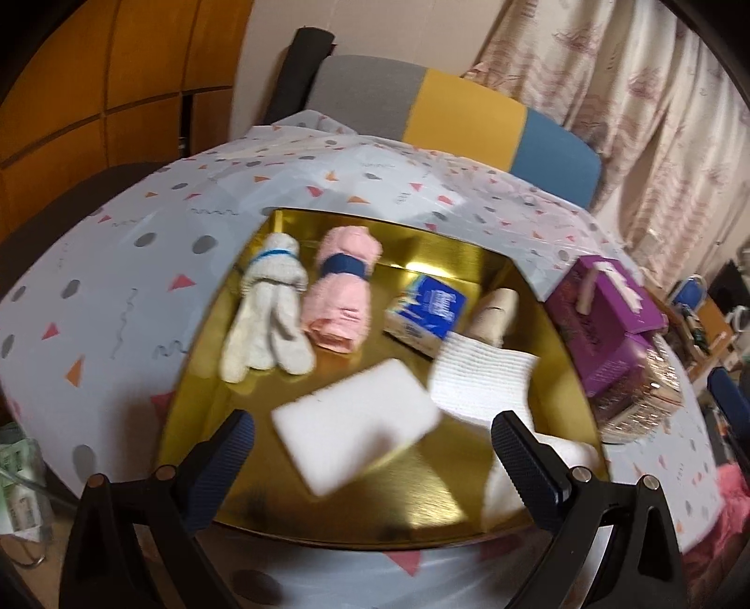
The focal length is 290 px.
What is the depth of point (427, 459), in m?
0.177
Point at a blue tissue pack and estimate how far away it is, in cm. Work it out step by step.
Location: (424, 312)
Endpoints: (398, 298), (453, 329)
Size in the image = sqrt((453 - 398)**2 + (329 - 298)**2) = 63 px
Real size ~ 5.0 cm
Distance = focal length * real size / size in the image = 290 * 5.0 / 63 = 23.0 cm
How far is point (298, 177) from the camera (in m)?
0.420
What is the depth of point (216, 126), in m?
0.948
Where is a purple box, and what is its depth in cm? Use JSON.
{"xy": [605, 323], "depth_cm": 17.5}
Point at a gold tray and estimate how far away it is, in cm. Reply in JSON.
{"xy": [422, 506], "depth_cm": 15.3}
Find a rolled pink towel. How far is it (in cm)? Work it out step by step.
Location: (342, 291)
Endpoints: (313, 283), (370, 293)
Size in the image = sqrt((370 - 313)**2 + (293 - 283)**2) = 58 px
Real size ~ 4.4 cm
Distance = focal length * real size / size in the image = 290 * 4.4 / 58 = 22.0 cm
